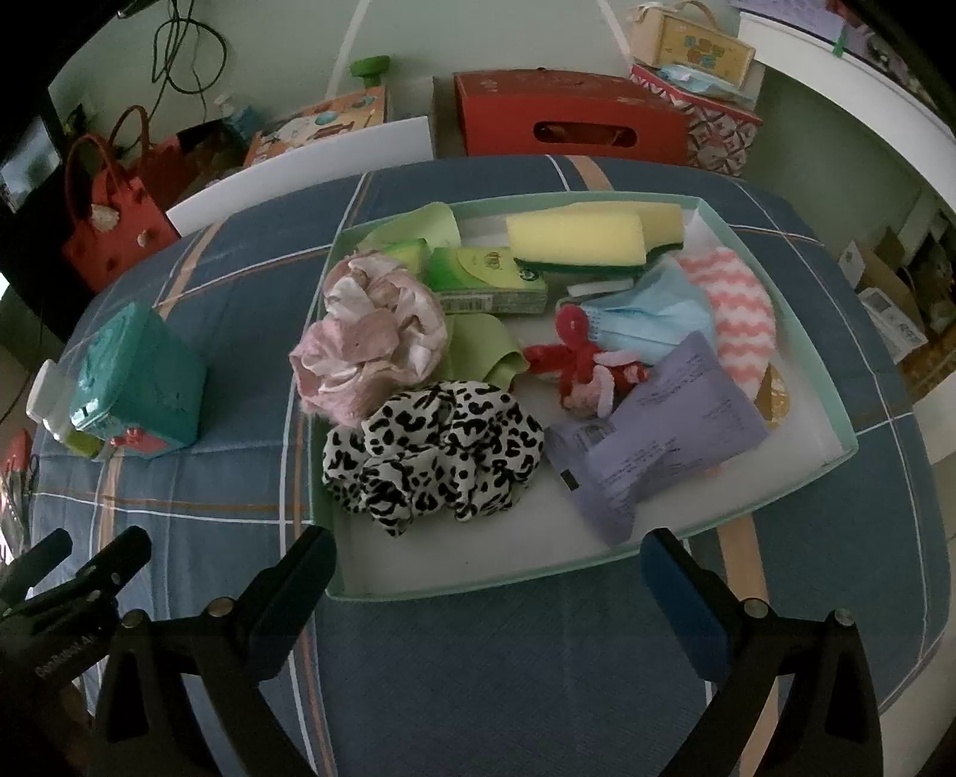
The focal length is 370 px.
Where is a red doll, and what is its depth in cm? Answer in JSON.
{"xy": [576, 358], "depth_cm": 16.4}
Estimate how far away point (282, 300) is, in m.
0.238
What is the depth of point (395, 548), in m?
0.161
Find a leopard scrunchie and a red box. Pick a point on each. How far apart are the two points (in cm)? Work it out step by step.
Leopard scrunchie: pixel (436, 457), depth ≈ 14.1 cm
Red box: pixel (567, 116), depth ≈ 35.2 cm
Difference in the image plane ≈ 43.6 cm
Depth difference = 35.2 − 14.1 = 21.1 cm
Distance = √(difference in the image plane² + depth difference²) = √(43.6² + 21.1²) = 48.4 cm
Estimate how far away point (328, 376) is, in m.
0.150
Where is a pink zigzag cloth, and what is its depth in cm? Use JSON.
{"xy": [741, 305], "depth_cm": 17.1}
